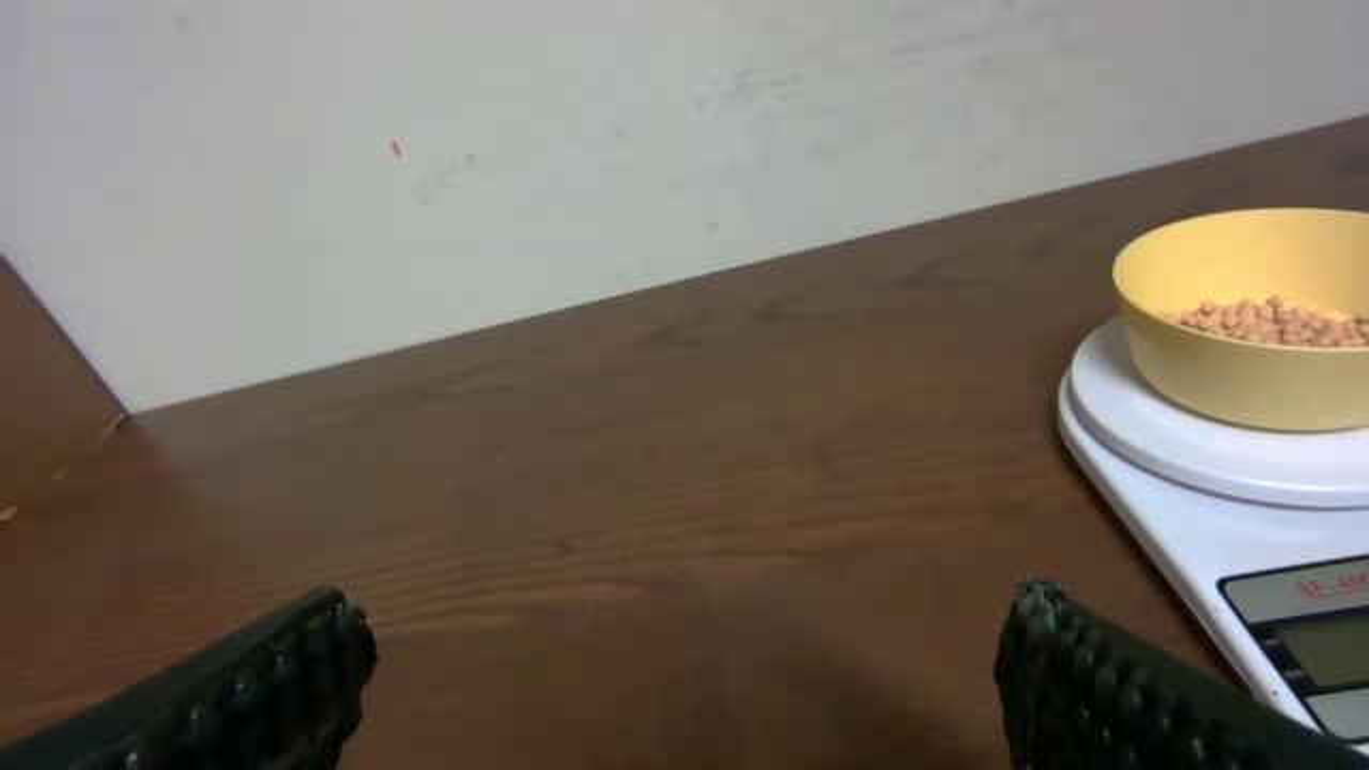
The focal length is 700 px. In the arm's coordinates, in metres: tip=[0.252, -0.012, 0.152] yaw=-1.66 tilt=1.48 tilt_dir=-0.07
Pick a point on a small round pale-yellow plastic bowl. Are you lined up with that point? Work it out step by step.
Small round pale-yellow plastic bowl: at (1290, 253)
Going straight down, the gripper lands: below the image
Offset right in the image ~ 0.255 m
Offset up in the image ~ 0.228 m
Image right, in the arm's axes = (cos(yaw), sin(yaw)) = (cos(-1.66), sin(-1.66)) = (-0.089, -0.996)
Image up, in the arm's axes = (-sin(yaw), cos(yaw)) = (0.996, -0.089)
Move = offset right * image right + offset up * image up = 0.255 * (-0.089, -0.996) + 0.228 * (0.996, -0.089) = (0.204, -0.274) m
New position = tip + move = (0.252, -0.012) + (0.204, -0.274) = (0.456, -0.286) m
Distance to move = sqrt(0.204**2 + (-0.274)**2) = 0.342 m
Lined up (within 0.02 m)? 0.342 >= 0.02, so no
